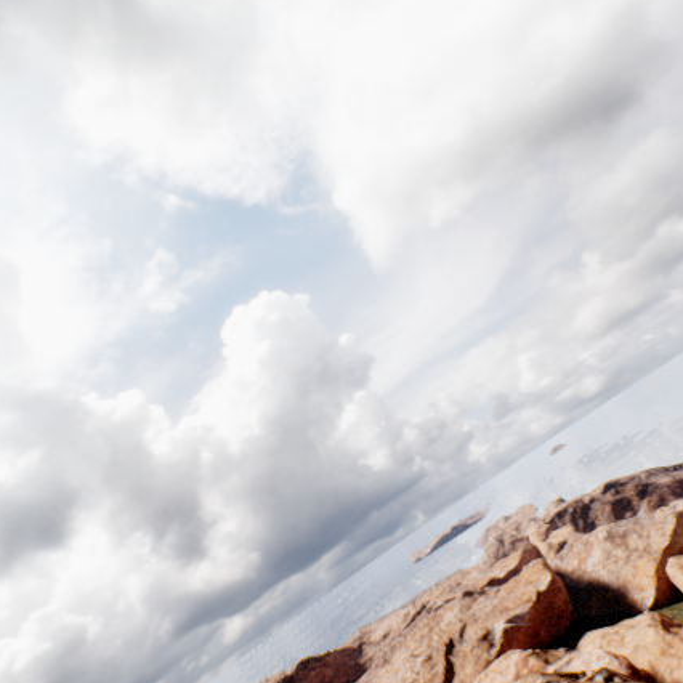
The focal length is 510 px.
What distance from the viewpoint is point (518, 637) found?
210ft

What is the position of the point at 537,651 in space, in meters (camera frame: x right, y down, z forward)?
(19.02, 31.07, 49.28)

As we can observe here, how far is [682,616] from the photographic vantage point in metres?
63.2

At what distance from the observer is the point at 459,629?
74619 mm

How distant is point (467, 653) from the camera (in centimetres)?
6880

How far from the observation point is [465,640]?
72.2m

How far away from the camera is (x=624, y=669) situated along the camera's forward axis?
4225 cm

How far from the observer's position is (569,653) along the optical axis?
48804 millimetres

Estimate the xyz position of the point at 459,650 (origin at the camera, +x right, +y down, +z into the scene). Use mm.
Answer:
(16542, 45117, 71034)

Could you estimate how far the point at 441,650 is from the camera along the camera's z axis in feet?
234

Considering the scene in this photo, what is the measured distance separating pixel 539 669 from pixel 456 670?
24556 mm

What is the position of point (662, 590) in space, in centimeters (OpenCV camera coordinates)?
(4351, 3507, 7102)

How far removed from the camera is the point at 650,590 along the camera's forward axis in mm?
71563
